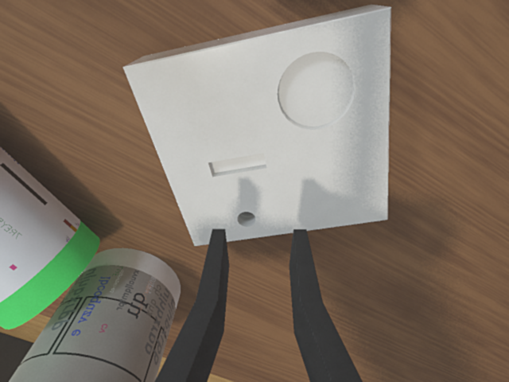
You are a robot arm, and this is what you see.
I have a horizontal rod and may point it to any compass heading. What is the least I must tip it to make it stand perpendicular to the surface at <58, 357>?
0°
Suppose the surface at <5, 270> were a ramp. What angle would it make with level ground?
38°
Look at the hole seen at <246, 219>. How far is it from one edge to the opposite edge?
0.9 centimeters
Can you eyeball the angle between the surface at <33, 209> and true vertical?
2°
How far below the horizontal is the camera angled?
58°
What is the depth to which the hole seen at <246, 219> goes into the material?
1.0 centimeters
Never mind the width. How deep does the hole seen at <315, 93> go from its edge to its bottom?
0.4 centimeters
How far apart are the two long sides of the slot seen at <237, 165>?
0.7 centimeters
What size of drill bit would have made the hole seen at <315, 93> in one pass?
3.0 centimeters
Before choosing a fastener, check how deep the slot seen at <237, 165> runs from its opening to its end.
0.4 centimeters
